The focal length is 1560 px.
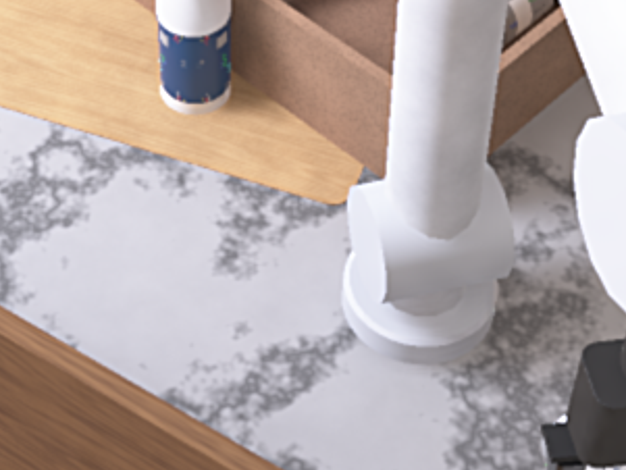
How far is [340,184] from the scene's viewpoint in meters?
1.427

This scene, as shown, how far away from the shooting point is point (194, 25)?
4.518ft

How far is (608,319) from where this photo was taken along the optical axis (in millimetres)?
1352

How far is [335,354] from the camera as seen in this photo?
4.322 feet

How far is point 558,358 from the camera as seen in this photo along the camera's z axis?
4.348ft

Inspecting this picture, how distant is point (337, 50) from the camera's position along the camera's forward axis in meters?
1.363

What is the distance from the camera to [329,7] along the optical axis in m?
1.561

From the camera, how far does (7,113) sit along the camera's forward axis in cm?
146.6
